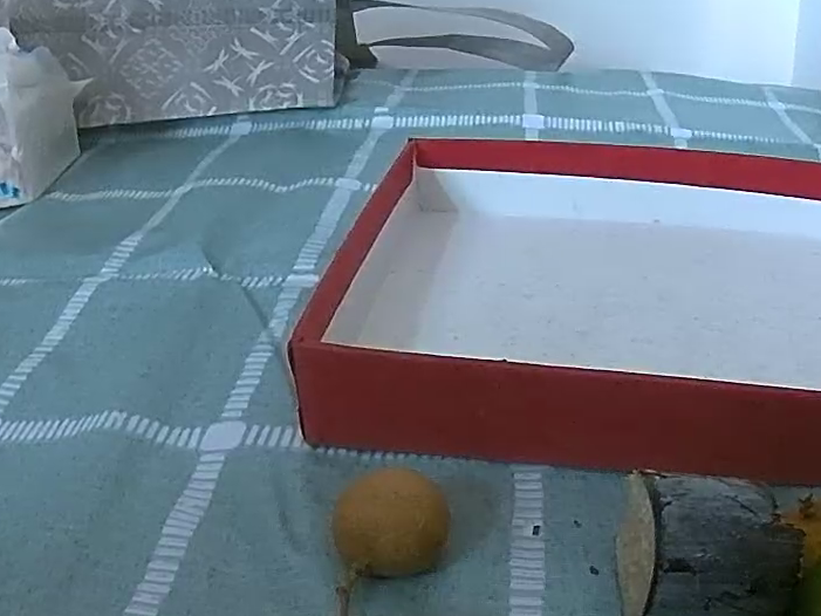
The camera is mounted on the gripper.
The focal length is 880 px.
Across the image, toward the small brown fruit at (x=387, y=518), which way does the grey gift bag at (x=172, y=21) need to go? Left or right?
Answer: right
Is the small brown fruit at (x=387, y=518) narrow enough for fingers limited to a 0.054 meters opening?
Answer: yes
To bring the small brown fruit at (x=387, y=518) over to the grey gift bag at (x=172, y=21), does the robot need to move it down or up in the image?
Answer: up
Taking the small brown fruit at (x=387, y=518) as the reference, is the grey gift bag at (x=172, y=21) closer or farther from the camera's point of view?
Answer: farther
